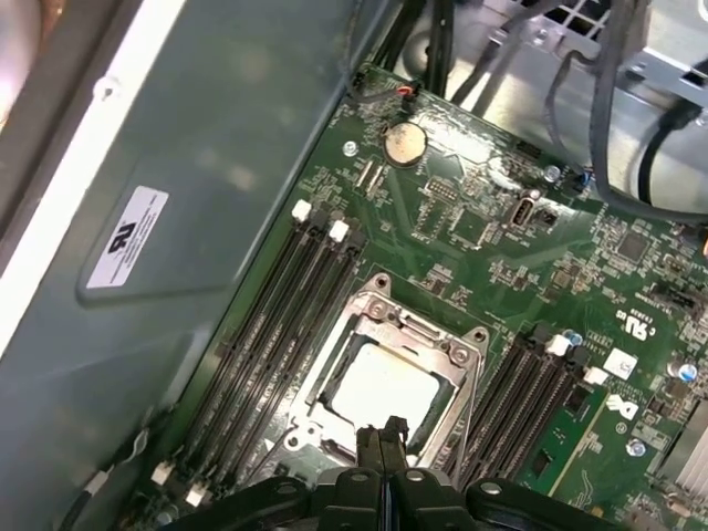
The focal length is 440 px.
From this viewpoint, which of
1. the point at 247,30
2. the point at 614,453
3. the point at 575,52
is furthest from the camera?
the point at 614,453

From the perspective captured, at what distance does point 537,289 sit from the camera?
0.22m

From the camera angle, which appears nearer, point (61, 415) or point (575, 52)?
point (61, 415)

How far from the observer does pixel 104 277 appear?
0.12 m

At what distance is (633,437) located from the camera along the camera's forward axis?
0.705 feet

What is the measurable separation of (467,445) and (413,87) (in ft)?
0.58

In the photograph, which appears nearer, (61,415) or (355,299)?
(61,415)

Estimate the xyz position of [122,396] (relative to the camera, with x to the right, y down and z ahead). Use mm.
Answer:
(-92, 50, 173)

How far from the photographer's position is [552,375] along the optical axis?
21.2 cm

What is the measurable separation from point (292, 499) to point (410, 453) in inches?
5.04

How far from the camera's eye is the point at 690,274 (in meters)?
0.21

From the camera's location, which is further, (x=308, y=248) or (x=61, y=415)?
(x=308, y=248)

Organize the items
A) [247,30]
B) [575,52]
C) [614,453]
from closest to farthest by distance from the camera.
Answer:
[247,30] → [575,52] → [614,453]

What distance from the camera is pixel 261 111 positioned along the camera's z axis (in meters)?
0.15

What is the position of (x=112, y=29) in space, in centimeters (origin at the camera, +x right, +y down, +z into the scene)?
(-4.2, -4.3, 7.6)

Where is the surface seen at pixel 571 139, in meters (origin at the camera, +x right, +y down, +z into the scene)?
(0.116, -0.070, 0.230)

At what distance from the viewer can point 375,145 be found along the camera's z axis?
0.22 m

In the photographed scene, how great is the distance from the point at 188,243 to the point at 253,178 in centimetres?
4.2

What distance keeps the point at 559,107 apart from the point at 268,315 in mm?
188

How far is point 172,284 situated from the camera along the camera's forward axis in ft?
0.52

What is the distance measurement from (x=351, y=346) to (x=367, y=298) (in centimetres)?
2.6

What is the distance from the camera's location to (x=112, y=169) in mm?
99
